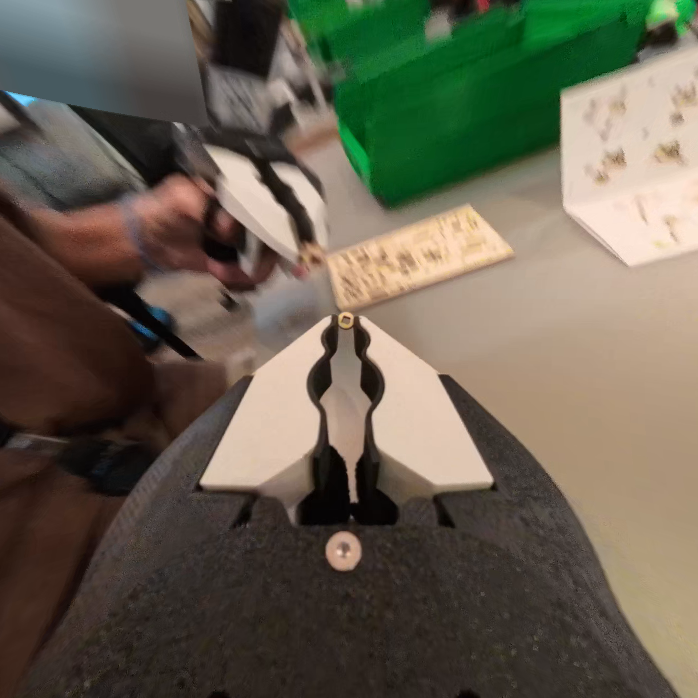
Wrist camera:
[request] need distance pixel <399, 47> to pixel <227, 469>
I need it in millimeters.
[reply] 1192
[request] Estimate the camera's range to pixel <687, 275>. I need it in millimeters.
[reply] 202
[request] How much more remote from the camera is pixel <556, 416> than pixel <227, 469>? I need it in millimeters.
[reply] 106
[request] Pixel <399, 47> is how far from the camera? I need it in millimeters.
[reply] 840
